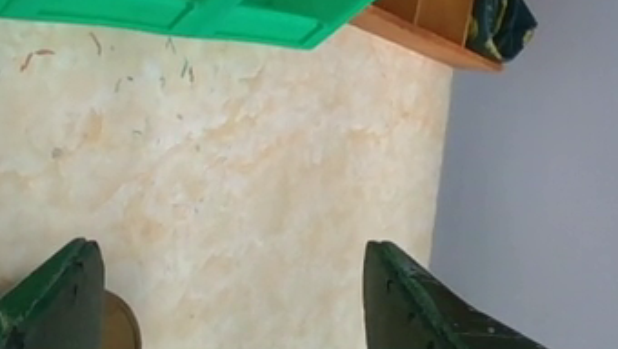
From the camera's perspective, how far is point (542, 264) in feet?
2.596

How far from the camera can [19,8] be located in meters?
0.343

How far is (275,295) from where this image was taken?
24.14 inches

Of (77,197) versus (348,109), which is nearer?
(77,197)

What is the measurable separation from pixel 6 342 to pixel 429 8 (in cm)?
61.6

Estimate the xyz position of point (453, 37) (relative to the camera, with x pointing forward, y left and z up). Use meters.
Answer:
(0.667, -0.118, 0.115)

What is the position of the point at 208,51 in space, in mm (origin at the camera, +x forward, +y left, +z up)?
(502, 66, 79)

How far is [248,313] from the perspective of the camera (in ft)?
1.940

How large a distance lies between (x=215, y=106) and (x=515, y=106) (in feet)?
1.254

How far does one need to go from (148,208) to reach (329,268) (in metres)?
0.222

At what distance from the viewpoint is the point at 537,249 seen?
79.3 cm

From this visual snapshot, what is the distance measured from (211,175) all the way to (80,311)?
0.410 meters

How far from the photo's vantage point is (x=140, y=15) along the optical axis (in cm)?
40.6

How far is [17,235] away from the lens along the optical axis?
414mm

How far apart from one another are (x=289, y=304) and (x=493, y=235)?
27.7cm

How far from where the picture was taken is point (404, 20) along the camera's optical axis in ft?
1.956

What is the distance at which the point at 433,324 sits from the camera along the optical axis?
103 millimetres

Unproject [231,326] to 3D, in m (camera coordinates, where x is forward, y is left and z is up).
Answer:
(0.578, 0.058, -0.112)

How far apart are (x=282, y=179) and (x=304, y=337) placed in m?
0.147
